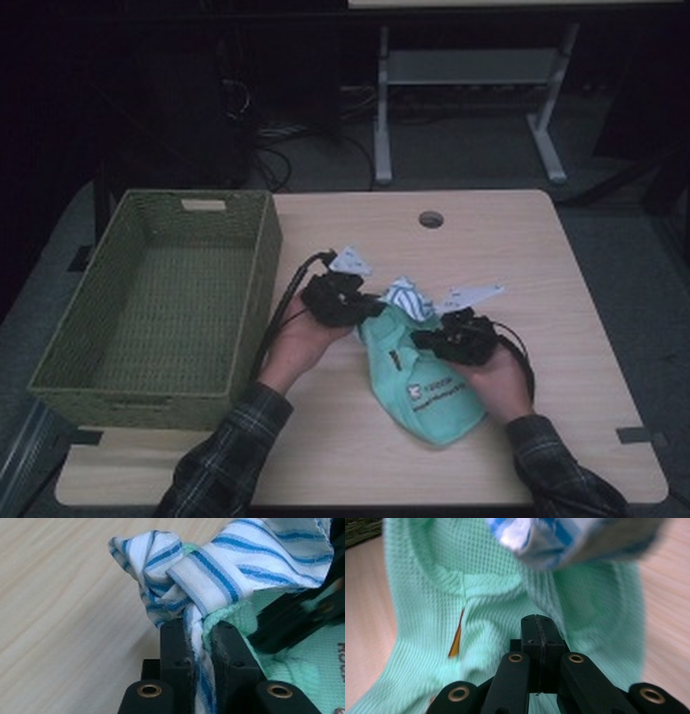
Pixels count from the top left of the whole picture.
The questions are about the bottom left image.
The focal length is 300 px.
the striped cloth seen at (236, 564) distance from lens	0.100 m
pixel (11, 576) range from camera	0.229 m
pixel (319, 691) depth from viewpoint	0.188 m
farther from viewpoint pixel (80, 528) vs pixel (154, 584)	pixel (80, 528)
